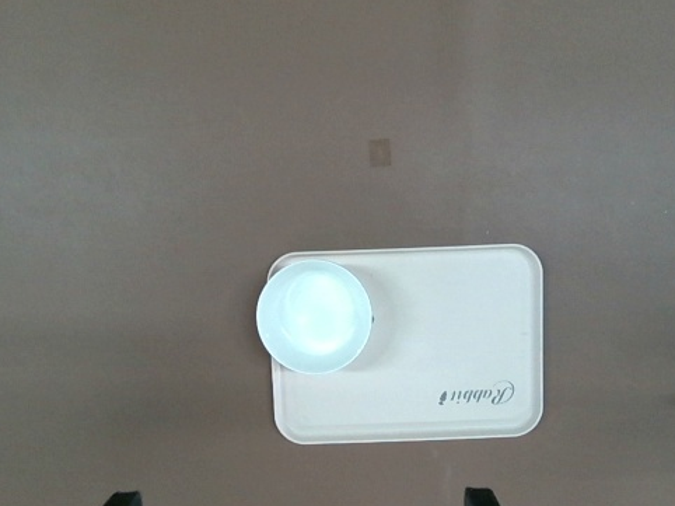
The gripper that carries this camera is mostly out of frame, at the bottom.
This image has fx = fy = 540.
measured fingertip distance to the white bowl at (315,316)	43.3 cm.
